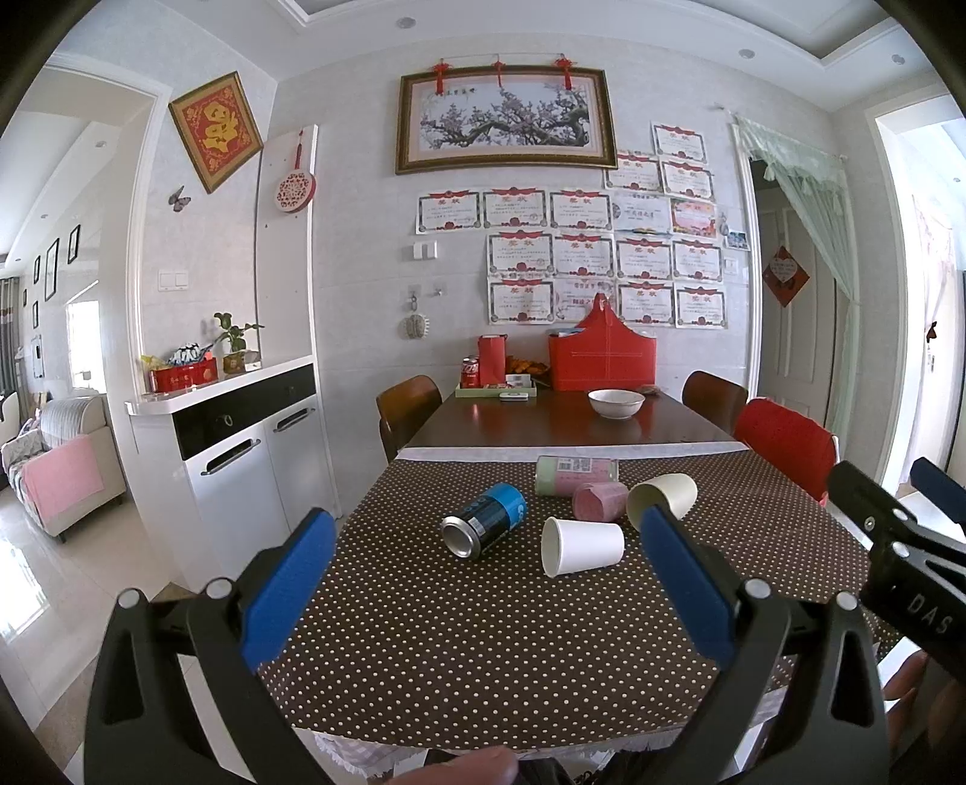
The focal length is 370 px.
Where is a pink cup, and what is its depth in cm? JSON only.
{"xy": [602, 502], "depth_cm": 48.3}
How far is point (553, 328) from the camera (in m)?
1.53
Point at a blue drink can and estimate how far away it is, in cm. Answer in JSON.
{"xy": [488, 519], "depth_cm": 45.2}
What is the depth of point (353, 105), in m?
1.31
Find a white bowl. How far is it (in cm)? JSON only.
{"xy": [615, 404], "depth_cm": 98.6}
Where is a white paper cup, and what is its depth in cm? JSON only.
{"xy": [572, 546], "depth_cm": 38.6}
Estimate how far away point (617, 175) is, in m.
1.33
